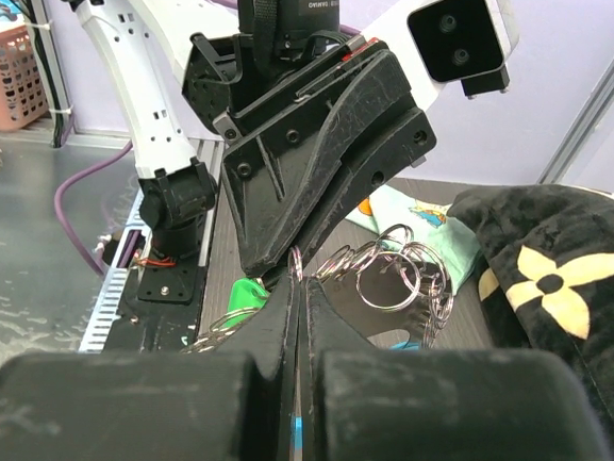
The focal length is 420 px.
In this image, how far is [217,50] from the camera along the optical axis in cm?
32.2

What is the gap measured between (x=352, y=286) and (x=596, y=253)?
1.402 feet

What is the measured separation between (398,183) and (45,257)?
0.617 m

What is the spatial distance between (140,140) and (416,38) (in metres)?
0.361

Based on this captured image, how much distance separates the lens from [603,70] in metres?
0.792

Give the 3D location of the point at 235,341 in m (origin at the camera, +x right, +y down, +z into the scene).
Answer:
(-0.015, 0.023, 0.086)

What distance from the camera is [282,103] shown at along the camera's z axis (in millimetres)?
218

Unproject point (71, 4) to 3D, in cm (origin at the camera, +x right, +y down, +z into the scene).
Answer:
(-24.4, -23.4, 43.1)

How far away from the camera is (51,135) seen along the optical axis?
77.8 centimetres

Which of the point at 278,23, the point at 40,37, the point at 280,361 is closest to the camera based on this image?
the point at 280,361

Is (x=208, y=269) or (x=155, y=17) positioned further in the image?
(x=208, y=269)

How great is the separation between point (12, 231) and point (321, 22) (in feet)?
1.831

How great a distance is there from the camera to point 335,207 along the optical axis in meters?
0.188

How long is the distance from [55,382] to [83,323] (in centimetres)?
54.1

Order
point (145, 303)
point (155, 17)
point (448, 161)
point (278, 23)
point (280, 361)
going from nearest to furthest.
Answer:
1. point (280, 361)
2. point (278, 23)
3. point (155, 17)
4. point (145, 303)
5. point (448, 161)

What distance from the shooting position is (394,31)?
0.690ft

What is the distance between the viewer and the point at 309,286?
0.422ft

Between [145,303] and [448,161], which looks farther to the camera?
[448,161]

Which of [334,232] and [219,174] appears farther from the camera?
[219,174]

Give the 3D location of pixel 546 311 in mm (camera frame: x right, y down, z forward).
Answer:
(264, 89, 457)

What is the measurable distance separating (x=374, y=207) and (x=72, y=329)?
47.3 centimetres

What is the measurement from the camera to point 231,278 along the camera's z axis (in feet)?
1.945

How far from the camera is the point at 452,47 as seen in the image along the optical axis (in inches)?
8.11
